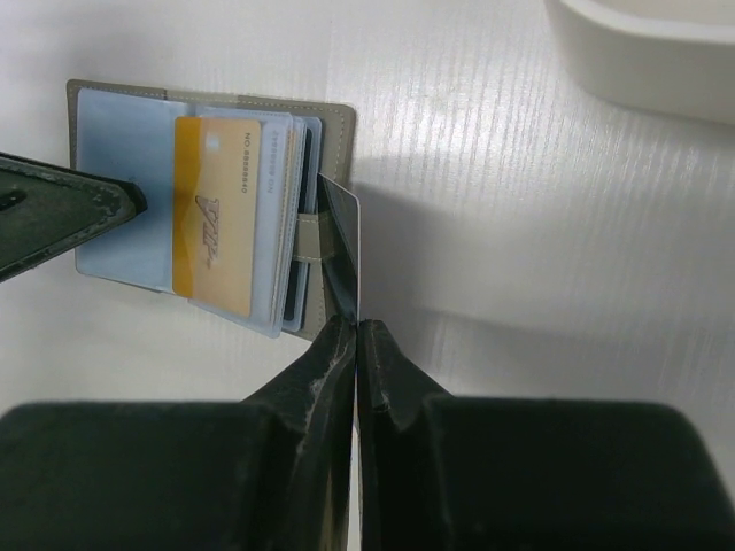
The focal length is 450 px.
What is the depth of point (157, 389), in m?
0.263
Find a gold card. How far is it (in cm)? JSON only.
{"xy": [215, 149], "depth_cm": 20.2}
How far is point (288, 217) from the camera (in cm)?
19.4
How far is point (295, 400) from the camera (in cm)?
7.9
